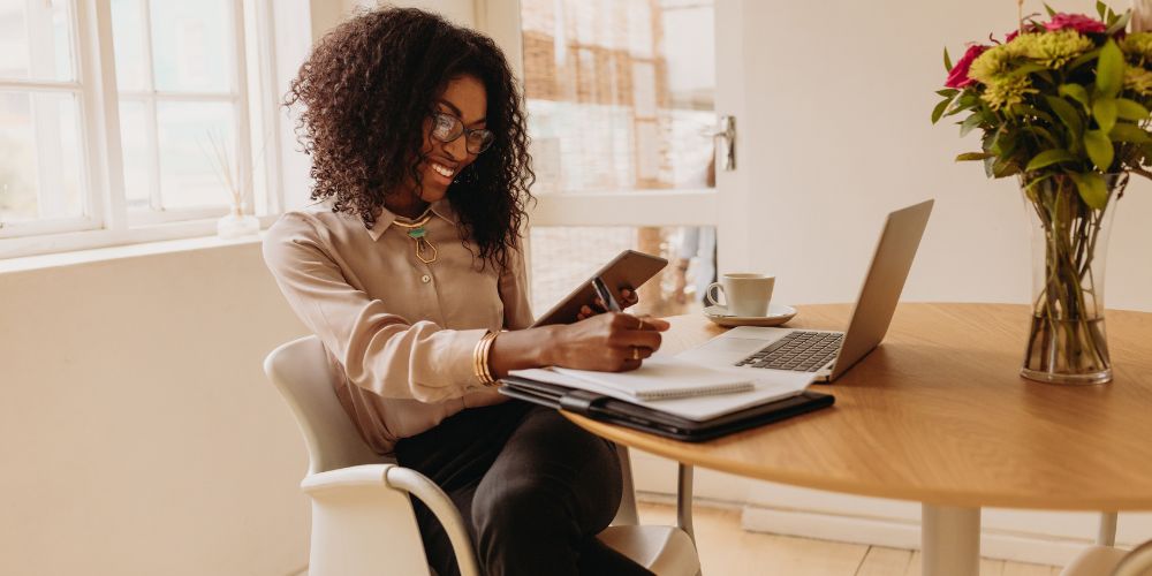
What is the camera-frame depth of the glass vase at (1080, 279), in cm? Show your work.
Edge pixels: (1059, 178), (1056, 383)
Actual size across the view: about 24.6 cm
Apparent size = sqrt((1059 - 1056)^2 + (383 - 178)^2) = 205 px
Focal length: about 1050 px
Depth = focal length * actual size / apparent size = 1050 * 24.6 / 205 = 126.0 cm
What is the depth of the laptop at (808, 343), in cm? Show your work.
Edge pixels: (700, 359), (934, 200)
Actual size across the view: about 37.5 cm
Apparent size = sqrt((934 - 700)^2 + (359 - 200)^2) = 283 px
Depth = focal length * actual size / apparent size = 1050 * 37.5 / 283 = 139.1 cm
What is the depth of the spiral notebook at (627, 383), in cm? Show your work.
Edge pixels: (511, 373), (753, 388)
Actual size across the view: about 27.2 cm
Apparent size = sqrt((753 - 511)^2 + (388 - 373)^2) = 242 px
Depth = focal length * actual size / apparent size = 1050 * 27.2 / 242 = 118.0 cm
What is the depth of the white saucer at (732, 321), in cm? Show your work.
Edge pixels: (703, 314), (795, 314)
Actual size across the view: about 14.6 cm
Apparent size = 795 - 703 = 92 px
Depth = focal length * actual size / apparent size = 1050 * 14.6 / 92 = 166.6 cm
